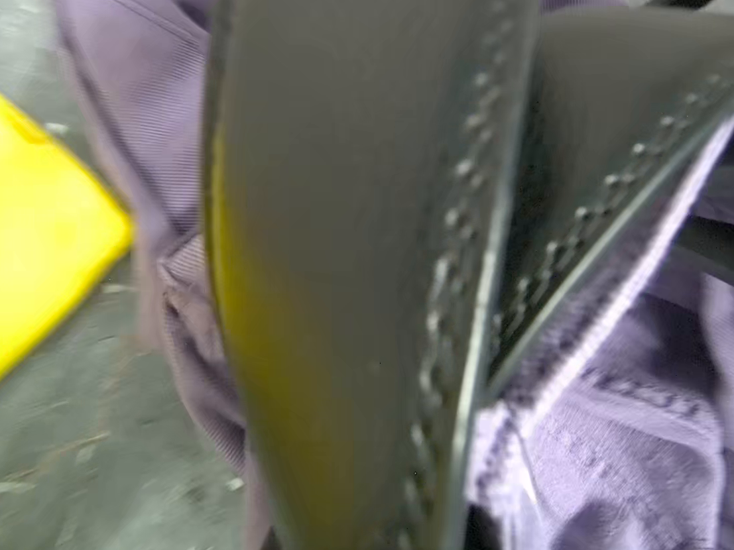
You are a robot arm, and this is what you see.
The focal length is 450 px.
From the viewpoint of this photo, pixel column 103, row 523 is 18.7 centimetres away.
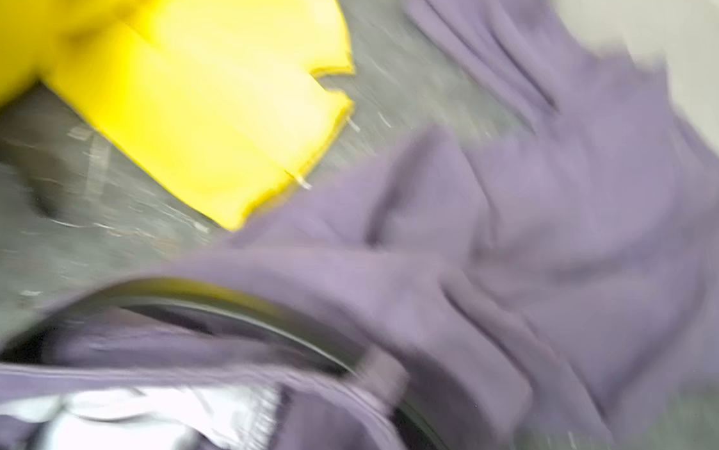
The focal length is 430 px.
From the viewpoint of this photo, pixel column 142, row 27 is 35.9 centimetres away.
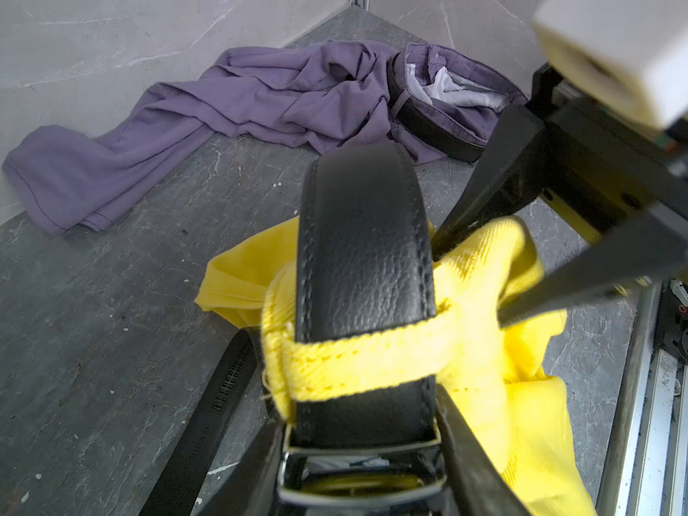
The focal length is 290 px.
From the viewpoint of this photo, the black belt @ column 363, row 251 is 7.2 centimetres away.
